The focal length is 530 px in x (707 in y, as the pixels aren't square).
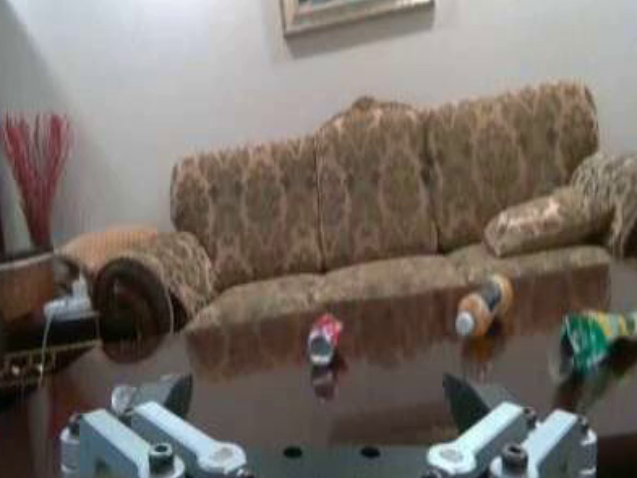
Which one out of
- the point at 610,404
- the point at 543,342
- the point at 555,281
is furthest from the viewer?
the point at 555,281

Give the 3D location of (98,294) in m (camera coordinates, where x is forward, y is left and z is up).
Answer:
(2.016, 0.866, -0.161)

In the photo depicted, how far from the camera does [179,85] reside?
2.860 metres

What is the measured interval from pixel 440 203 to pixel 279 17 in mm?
1145

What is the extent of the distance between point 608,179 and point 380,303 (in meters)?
1.135

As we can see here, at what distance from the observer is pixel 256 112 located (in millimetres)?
2840

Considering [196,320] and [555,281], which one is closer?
[555,281]

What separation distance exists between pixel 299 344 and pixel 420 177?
1.395 meters

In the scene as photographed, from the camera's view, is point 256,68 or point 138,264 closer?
point 138,264

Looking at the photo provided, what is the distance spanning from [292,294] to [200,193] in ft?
2.569

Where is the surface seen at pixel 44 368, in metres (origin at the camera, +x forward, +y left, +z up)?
(2.134, 1.143, -0.405)

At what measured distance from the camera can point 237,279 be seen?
8.202ft

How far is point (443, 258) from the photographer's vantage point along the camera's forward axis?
2.337m

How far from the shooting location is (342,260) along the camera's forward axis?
2466 millimetres

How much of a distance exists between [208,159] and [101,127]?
77.8cm

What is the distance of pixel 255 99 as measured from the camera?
111.67 inches

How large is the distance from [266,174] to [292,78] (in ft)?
1.639

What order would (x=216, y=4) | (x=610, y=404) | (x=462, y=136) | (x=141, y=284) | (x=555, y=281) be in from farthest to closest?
(x=216, y=4), (x=462, y=136), (x=141, y=284), (x=555, y=281), (x=610, y=404)

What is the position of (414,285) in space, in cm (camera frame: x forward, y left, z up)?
(189.1, -33.5, -12.4)

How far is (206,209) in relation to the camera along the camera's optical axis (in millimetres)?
2559

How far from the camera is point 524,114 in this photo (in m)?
2.419

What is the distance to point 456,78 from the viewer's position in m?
2.742

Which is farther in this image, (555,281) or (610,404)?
(555,281)
